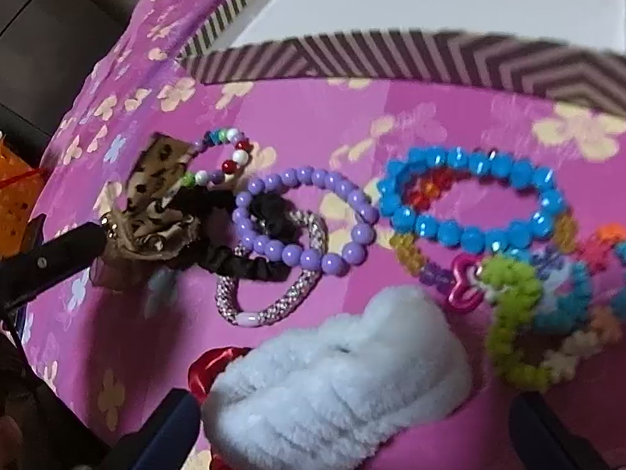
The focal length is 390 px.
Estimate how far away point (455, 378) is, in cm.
10.7
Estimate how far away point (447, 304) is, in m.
0.140
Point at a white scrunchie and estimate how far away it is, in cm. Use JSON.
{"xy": [344, 396], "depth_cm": 9.9}
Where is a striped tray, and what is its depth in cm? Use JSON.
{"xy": [432, 60], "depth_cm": 16.1}
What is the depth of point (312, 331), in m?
0.121
